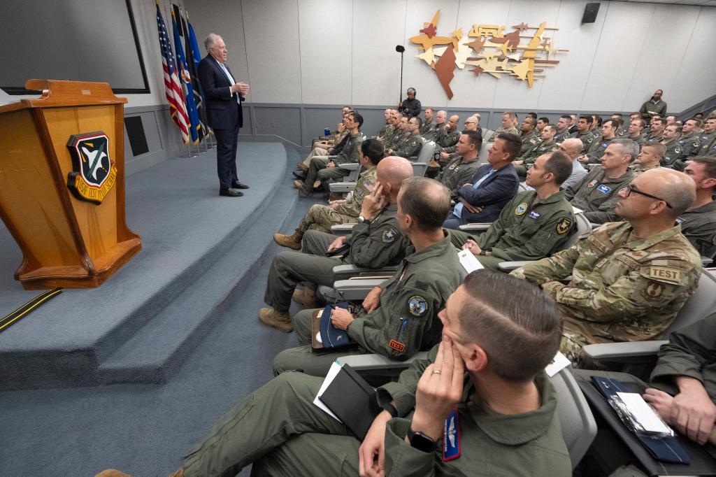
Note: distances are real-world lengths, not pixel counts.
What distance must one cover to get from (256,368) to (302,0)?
6.77m

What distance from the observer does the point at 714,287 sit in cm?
108

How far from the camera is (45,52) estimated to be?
2727 millimetres

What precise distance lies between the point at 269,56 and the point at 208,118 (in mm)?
4185

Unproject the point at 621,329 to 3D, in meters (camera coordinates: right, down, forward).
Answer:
(1.03, 0.35, 1.25)

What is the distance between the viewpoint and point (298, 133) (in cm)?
683

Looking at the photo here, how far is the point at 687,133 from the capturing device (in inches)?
185

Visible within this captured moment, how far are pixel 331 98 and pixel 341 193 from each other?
378cm

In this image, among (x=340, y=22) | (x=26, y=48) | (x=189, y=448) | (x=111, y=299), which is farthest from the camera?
(x=340, y=22)

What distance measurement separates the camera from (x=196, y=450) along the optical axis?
37.5 inches

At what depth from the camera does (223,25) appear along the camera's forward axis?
5996 millimetres

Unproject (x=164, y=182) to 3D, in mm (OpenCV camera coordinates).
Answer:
(-2132, -621, 3535)

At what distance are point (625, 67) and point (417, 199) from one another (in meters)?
8.76

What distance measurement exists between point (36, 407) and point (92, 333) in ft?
1.19

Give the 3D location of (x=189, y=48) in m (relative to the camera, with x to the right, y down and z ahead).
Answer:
(-2.52, -2.84, 4.79)

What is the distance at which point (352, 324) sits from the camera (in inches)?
46.9

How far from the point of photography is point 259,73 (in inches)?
251

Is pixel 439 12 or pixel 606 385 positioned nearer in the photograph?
pixel 606 385

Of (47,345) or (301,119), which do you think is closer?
(47,345)

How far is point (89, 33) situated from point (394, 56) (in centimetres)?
503

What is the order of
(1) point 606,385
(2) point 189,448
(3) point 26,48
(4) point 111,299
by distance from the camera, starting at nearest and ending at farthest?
(1) point 606,385
(2) point 189,448
(4) point 111,299
(3) point 26,48

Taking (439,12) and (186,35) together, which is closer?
(186,35)

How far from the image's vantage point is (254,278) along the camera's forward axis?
2420 mm
